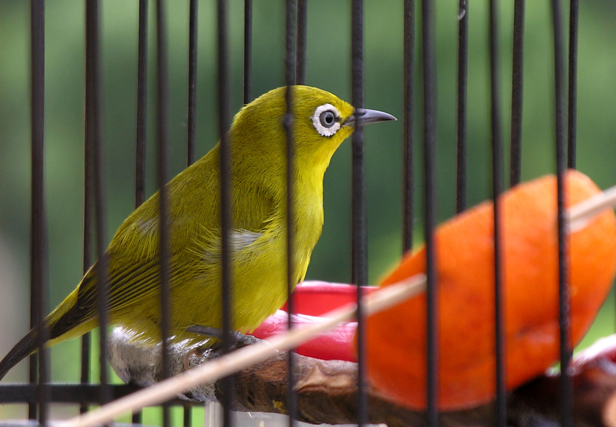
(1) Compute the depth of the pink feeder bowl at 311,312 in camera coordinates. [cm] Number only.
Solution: 25.6
